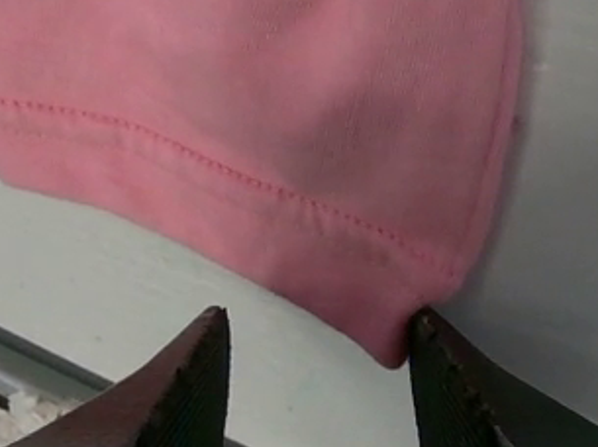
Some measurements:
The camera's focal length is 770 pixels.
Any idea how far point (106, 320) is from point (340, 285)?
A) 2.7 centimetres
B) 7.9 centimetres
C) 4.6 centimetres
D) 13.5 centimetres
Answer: B
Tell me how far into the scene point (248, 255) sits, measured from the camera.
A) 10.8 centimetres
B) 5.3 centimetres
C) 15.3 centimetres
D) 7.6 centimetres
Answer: C
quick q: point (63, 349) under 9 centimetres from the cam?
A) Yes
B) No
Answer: B
